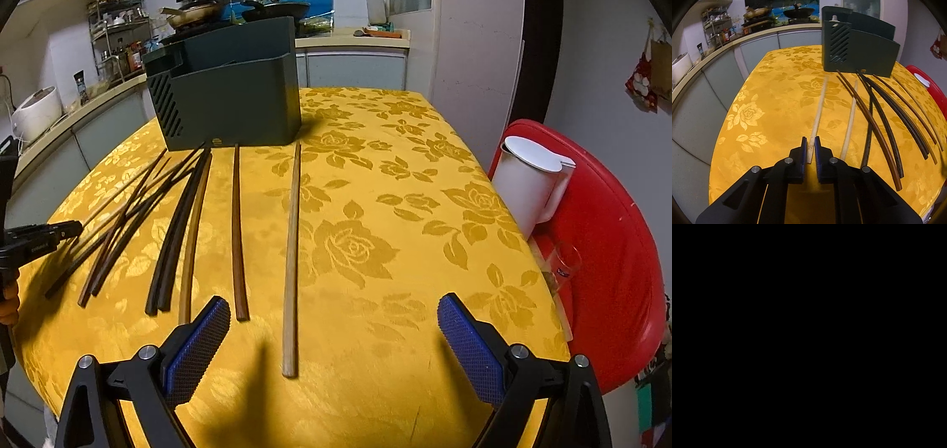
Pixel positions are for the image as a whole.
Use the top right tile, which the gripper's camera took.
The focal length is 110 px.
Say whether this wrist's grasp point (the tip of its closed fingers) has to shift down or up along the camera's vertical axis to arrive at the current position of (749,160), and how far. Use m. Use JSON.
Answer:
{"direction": "down", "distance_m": 0.025}

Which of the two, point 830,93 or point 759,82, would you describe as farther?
point 759,82

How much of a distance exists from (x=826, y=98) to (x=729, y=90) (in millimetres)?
861

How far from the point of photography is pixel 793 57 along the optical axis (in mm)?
320

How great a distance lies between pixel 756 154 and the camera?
0.120m

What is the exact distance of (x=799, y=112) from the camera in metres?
0.163

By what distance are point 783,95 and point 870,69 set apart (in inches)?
9.01

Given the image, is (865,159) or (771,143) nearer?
(865,159)

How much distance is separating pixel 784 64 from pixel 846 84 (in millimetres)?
189

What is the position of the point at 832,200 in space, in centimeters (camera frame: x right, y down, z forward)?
(2.5, 9.1, 8.3)

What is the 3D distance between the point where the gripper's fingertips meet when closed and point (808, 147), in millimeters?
7

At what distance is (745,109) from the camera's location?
0.175 metres

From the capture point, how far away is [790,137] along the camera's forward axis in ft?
0.446

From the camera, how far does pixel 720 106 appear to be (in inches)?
21.87

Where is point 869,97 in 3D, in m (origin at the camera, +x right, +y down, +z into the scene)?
(0.116, -0.032, 0.178)

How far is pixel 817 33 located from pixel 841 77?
757mm

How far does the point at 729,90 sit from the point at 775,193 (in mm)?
927

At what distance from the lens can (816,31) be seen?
0.677 metres

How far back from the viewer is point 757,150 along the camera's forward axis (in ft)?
0.408

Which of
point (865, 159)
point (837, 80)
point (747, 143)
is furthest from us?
point (837, 80)

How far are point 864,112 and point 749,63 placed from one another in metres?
1.029

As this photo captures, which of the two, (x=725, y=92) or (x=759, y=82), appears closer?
(x=759, y=82)

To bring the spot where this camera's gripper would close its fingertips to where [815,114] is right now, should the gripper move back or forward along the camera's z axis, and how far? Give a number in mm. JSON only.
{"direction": "forward", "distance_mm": 28}

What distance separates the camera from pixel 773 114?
16.3 cm

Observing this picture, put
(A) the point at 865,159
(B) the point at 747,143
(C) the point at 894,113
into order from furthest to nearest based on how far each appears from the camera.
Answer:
(C) the point at 894,113
(B) the point at 747,143
(A) the point at 865,159

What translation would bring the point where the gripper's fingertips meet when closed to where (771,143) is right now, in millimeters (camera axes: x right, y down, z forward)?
(-49, 4, 0)

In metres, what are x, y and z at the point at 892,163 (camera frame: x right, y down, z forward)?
(0.107, 0.063, 0.093)
